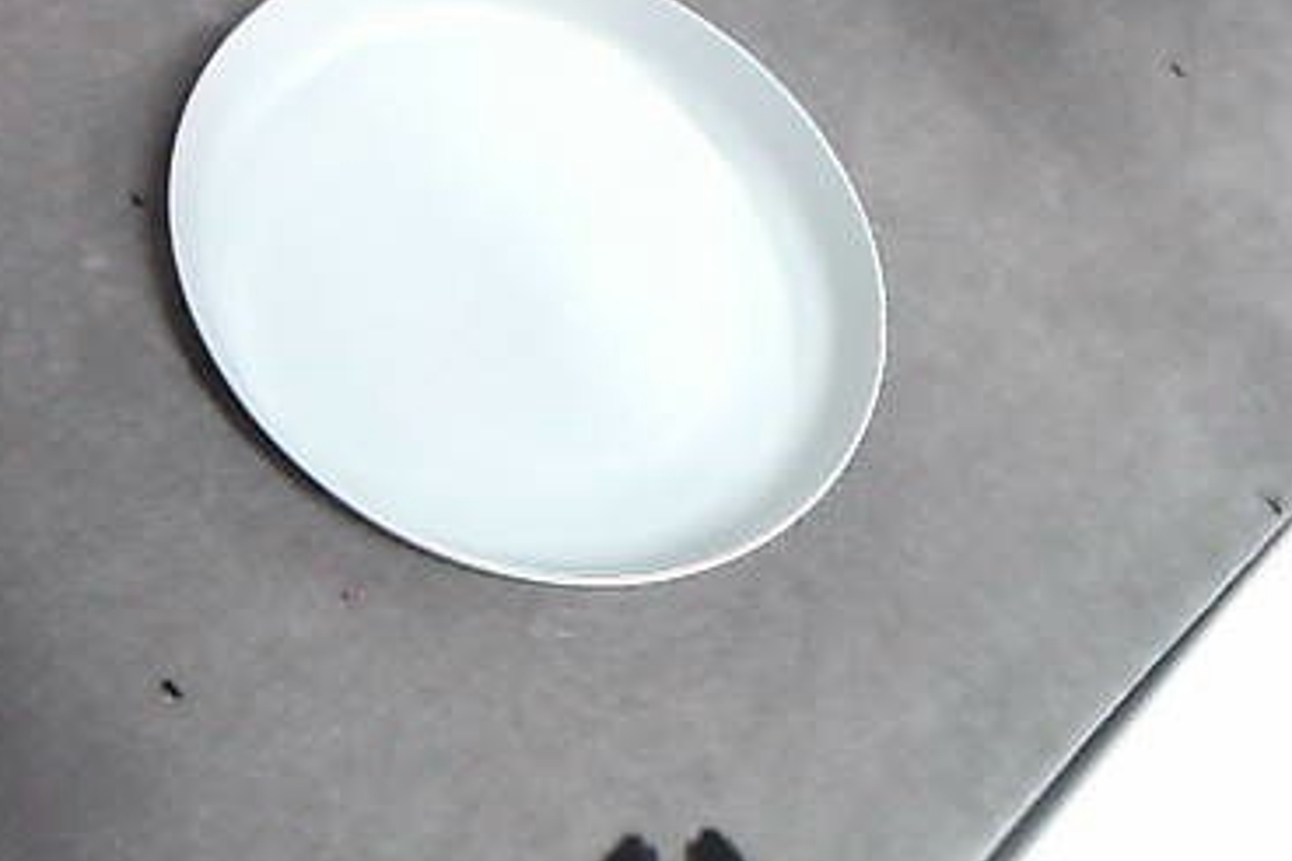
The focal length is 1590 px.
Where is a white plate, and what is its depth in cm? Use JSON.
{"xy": [526, 260], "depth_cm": 41.6}
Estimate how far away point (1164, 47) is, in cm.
55.2
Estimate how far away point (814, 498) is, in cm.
40.8
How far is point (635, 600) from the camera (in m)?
0.392
